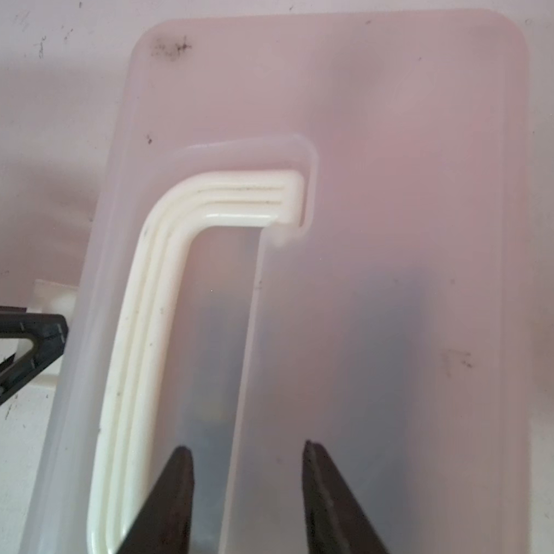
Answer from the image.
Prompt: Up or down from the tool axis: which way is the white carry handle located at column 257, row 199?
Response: up

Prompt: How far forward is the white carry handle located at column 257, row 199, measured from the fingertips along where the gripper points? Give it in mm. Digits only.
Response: 46

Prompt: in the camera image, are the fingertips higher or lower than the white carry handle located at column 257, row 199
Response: lower

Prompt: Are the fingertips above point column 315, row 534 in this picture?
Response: yes

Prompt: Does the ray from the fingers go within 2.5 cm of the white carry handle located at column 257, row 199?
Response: no

